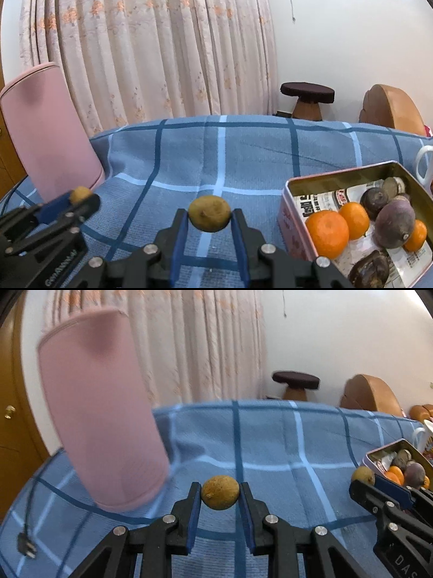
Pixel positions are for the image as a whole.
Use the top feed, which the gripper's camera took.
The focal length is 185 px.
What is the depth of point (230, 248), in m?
0.16
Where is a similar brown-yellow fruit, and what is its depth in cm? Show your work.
Position in the image: (209, 214)
Edge pixels: (189, 216), (231, 211)
Span in the image = sqrt((231 - 189)^2 + (216 - 211)^2) = 42 px
True span ≈ 2.8 cm
Distance = focal length * true span / span in the image = 185 * 2.8 / 42 = 12.3 cm
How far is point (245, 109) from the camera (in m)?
1.86
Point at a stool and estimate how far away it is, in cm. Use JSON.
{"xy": [307, 95], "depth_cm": 157.5}
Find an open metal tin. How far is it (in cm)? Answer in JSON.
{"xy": [361, 173], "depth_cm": 17.2}
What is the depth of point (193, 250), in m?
0.17
